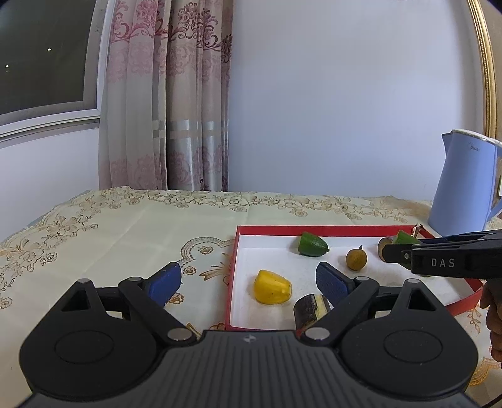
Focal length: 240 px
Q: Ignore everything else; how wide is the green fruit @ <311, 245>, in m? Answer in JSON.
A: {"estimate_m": 0.029}
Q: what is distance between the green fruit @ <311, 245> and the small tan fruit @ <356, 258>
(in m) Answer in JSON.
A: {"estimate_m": 0.065}
